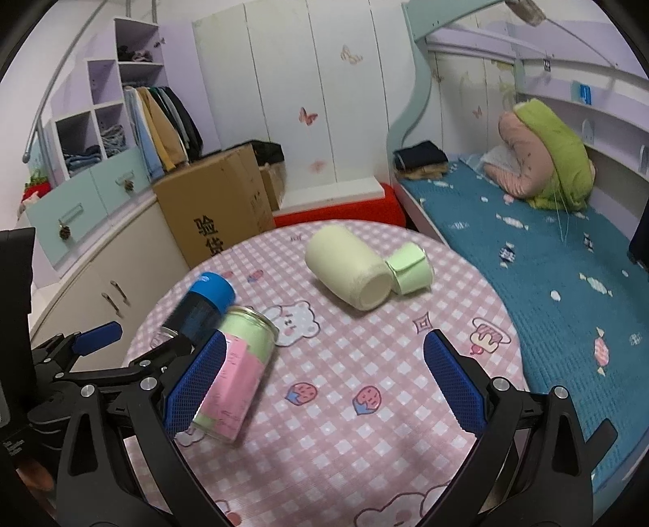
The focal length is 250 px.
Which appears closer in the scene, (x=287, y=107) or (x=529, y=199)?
(x=529, y=199)

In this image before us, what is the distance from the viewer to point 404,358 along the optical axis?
0.789 feet

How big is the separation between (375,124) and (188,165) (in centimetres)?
120.3

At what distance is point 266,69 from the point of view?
1.22 meters

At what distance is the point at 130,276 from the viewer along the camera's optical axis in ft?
2.60

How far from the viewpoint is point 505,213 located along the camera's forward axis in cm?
94.3

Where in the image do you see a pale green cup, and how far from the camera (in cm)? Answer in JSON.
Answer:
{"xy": [349, 269], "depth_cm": 28.2}

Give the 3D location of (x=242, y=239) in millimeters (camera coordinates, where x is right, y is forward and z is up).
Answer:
(-384, 1124, 100)

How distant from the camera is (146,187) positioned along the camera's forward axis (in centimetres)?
102.0

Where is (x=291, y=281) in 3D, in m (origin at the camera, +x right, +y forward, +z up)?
(-0.051, 0.386, -0.031)

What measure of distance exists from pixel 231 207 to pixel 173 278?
482mm

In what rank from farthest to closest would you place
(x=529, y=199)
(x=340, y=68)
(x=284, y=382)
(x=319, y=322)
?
(x=340, y=68), (x=529, y=199), (x=319, y=322), (x=284, y=382)

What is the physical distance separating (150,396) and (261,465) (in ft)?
0.60

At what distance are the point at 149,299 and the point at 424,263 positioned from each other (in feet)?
3.58

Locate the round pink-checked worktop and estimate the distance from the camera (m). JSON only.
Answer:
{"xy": [365, 405], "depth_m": 0.207}

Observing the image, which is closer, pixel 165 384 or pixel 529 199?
pixel 165 384

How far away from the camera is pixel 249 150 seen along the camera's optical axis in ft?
3.69

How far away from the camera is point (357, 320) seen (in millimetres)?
298

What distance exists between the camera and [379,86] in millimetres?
1301
